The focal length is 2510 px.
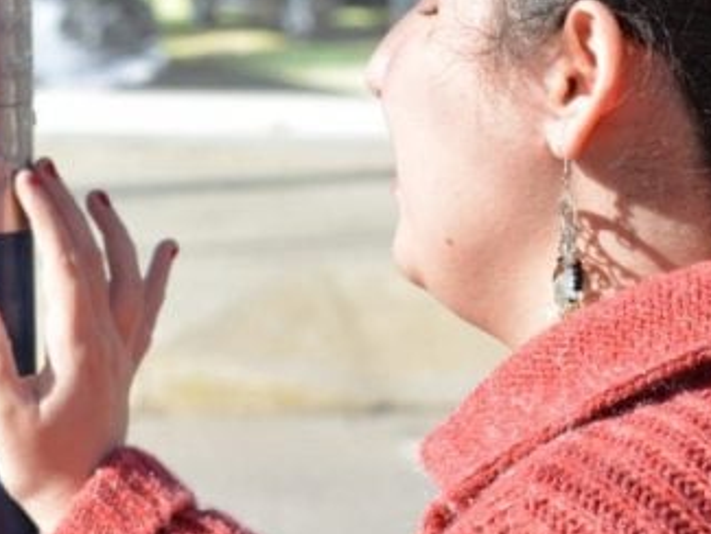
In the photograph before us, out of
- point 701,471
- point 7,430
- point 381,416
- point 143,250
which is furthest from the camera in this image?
point 143,250

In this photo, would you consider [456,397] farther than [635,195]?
Yes

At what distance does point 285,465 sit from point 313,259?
2.22 meters

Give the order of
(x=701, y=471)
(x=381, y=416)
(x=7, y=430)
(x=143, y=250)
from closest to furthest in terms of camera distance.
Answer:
(x=701, y=471) → (x=7, y=430) → (x=381, y=416) → (x=143, y=250)

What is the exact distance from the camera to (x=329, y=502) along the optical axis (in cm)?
669

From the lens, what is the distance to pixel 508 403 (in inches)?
63.0

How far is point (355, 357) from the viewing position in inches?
315

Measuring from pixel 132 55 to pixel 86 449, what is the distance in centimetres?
1018

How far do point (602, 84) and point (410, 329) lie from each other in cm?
669

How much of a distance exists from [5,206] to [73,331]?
0.15 m

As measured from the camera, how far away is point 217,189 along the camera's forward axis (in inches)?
418

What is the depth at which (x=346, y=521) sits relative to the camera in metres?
6.49

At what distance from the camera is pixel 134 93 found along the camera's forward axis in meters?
12.0

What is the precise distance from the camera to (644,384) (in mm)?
1561

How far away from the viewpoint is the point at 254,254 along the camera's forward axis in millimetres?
9290

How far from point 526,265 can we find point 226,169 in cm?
942

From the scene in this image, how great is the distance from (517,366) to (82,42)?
1050 centimetres

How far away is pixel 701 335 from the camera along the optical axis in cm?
158

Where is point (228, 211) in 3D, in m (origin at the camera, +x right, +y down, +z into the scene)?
(-0.51, -0.23, 10.13)

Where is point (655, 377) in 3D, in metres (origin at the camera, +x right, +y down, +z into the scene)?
(0.19, 0.07, 1.56)

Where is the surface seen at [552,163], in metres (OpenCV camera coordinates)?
(0.13, -0.07, 1.70)

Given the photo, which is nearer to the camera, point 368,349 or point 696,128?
point 696,128

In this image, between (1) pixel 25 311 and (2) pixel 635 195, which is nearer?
(2) pixel 635 195
